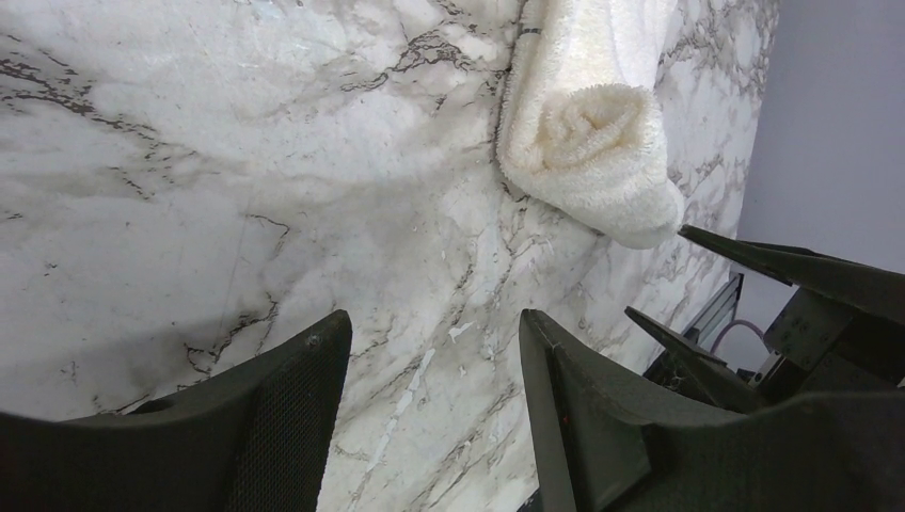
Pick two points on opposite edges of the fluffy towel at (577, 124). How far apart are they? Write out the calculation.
Actual size ≈ 7.1 cm
Edges: (501, 124), (662, 124)
Size in pixels = 662 − 501 = 161 px
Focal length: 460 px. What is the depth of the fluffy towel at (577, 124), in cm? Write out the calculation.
Depth = focal length × actual size / size in pixels = 460 × 7.1 / 161 = 20.3 cm
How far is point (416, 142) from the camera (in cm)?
18.8
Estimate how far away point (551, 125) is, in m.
0.22
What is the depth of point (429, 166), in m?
0.20
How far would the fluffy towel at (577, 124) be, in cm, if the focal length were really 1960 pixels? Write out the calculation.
Depth = focal length × actual size / size in pixels = 1960 × 7.1 / 161 = 86.4 cm
